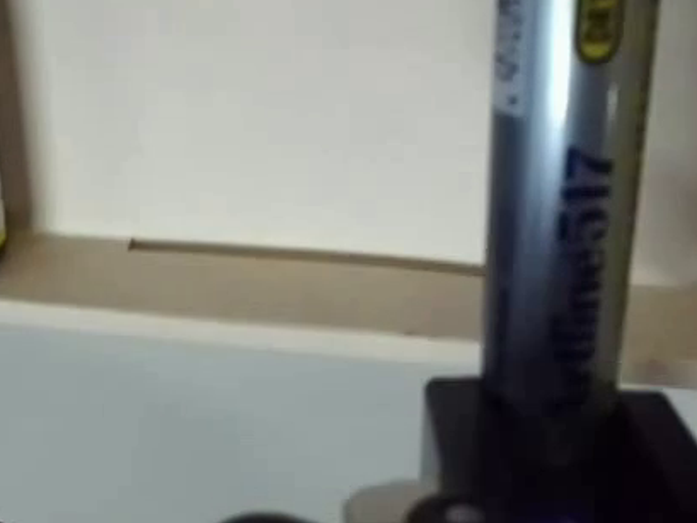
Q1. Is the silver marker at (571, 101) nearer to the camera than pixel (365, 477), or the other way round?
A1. I'd say the silver marker at (571, 101).

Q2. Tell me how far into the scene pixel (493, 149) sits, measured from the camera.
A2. It's roughly 6.1 inches from the lens.

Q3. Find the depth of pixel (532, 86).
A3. Roughly 5.8 inches.

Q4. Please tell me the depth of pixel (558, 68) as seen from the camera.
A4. 5.7 inches, roughly.

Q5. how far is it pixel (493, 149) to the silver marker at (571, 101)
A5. It's about 0.5 inches.

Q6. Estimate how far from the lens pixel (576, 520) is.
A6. 6.5 inches or so.

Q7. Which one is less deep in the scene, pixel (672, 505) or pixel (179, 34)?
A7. Pixel (672, 505) is closer to the camera.

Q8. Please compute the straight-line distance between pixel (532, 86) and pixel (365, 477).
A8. It's about 5.9 inches.

